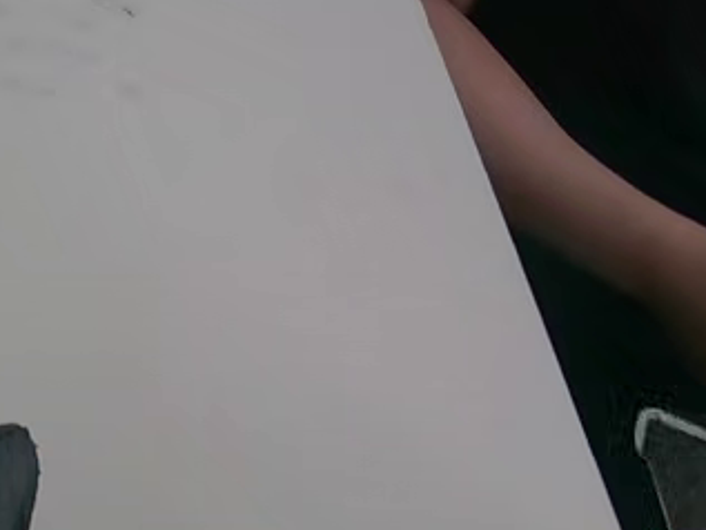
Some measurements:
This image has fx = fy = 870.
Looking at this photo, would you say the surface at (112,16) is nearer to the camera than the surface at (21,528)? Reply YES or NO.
NO
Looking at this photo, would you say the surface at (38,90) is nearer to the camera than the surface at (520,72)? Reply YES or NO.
YES
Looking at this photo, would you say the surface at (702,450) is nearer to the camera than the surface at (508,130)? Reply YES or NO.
YES
